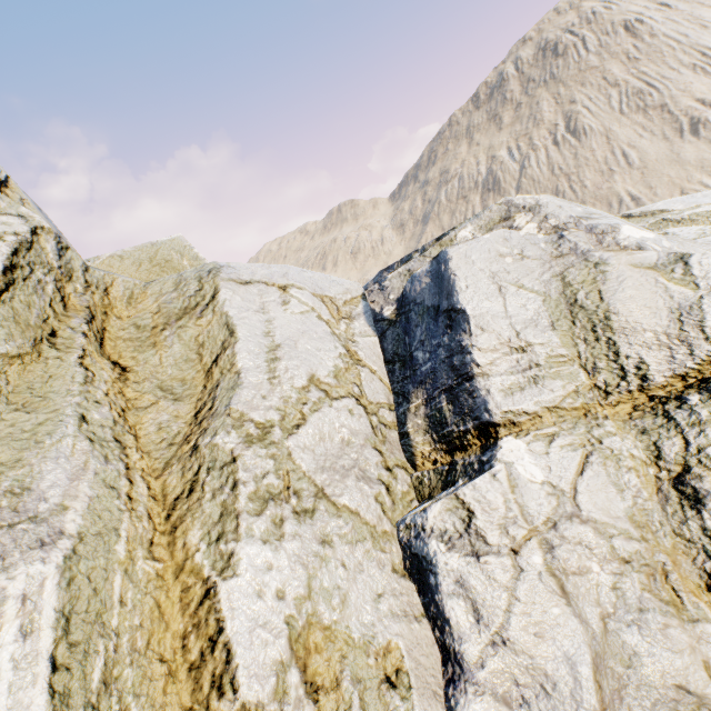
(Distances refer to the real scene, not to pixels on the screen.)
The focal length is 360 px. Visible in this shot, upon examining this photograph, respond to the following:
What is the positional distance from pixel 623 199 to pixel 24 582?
5955 centimetres

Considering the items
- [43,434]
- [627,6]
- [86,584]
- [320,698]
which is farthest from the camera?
[627,6]

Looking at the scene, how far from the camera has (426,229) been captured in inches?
2849

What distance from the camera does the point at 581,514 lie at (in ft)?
11.3

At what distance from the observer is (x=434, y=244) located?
24.0ft

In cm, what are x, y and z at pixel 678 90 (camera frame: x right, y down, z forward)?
(4406, -3617, 4853)

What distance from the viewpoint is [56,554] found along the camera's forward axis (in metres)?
2.37

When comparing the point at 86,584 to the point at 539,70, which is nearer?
the point at 86,584

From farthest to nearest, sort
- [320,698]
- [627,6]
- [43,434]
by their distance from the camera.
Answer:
[627,6] → [43,434] → [320,698]

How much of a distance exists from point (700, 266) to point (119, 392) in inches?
282

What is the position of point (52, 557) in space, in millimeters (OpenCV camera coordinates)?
(-1999, 1332, 2348)

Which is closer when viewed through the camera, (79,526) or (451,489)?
(79,526)

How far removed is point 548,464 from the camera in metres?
3.71

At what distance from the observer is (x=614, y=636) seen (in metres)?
2.94

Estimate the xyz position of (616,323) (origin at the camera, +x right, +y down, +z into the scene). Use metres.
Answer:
(3.21, -0.39, 4.38)

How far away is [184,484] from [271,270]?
4.16 meters

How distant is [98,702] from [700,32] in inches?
3406

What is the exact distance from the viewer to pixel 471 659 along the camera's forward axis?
3059 mm

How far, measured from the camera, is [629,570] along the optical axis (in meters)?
3.16

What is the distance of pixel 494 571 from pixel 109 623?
10.2 ft

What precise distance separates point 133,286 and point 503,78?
9818 cm

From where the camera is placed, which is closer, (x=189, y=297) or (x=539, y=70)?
(x=189, y=297)

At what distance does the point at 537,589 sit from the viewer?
3.14 m
